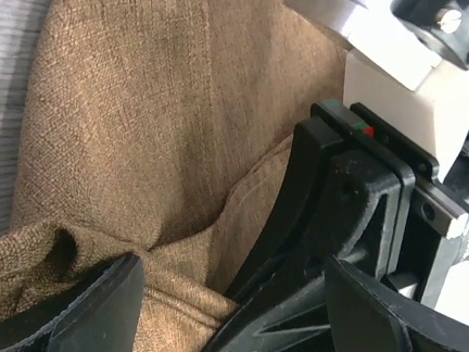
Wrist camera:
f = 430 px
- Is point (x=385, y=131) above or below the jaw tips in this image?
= above
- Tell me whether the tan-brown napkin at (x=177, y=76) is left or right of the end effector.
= left
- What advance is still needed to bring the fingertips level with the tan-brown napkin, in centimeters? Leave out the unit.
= 6.7
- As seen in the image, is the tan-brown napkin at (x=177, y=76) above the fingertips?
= yes
